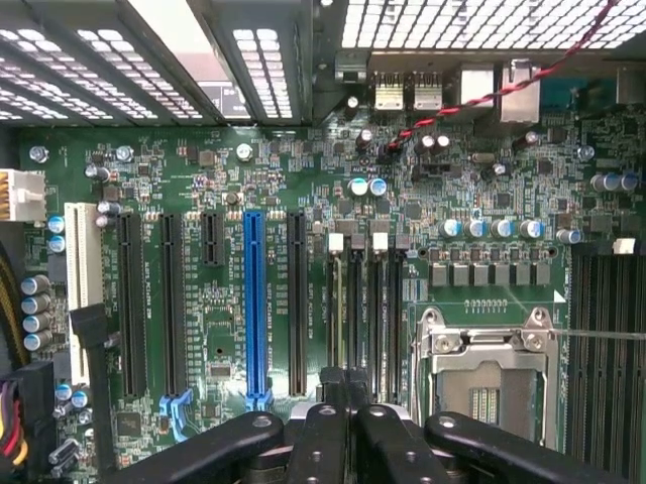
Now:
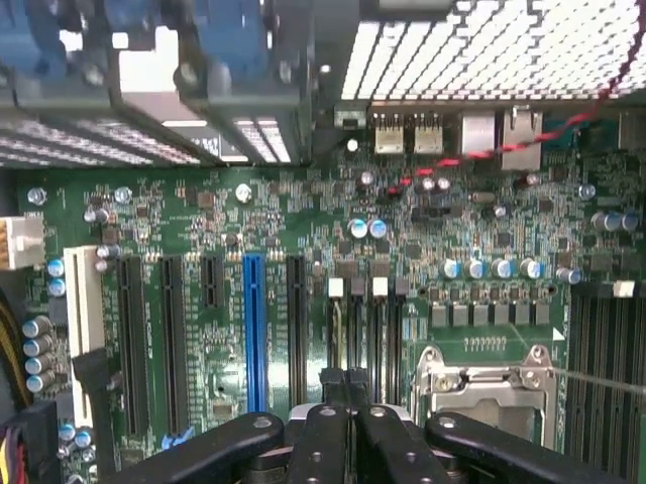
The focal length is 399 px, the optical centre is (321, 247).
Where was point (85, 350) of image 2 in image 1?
[83, 305]
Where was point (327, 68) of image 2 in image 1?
[328, 2]
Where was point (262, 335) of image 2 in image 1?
[262, 294]
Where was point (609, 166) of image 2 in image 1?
[607, 128]
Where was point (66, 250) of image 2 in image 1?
[66, 205]
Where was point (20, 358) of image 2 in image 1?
[18, 316]
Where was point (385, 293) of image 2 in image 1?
[385, 248]
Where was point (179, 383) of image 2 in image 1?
[177, 344]
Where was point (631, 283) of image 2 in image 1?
[631, 241]
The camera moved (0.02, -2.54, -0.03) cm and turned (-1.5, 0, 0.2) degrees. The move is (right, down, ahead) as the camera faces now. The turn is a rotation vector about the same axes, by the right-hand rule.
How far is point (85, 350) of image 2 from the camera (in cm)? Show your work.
In image 1: (83, 305)
Lens distortion: small
Without the rotation = (83, 305) rotated by (1.5, 0, -0.2) degrees = (84, 295)
Disparity in y = 295 - 350 = -55 px
Pixels from centre = 295 - 247 = 48 px
Depth = (focal length * move down - pixels from centre * move ahead) / disparity = (399 * (-2.54) - 48 * (-0.03)) / (-55) = (-1013.46 - (-1.44)) / (-55) = -1012.02 / (-55) = 18.4 cm
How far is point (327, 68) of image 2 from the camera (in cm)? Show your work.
In image 1: (328, 2)
Lens distortion: small
Without the rotation = (328, 2) rotated by (1.5, 0, -0.2) degrees = (327, -13)
Disparity in y = -13 - 68 = -81 px
Pixels from centre = -13 - 247 = -260 px
Depth = (focal length * move down - pixels from centre * move ahead) / disparity = (399 * (-2.54) - (-260) * (-0.03)) / (-81) = (-1013.46 - 7.8) / (-81) = -1021.26 / (-81) = 12.6 cm
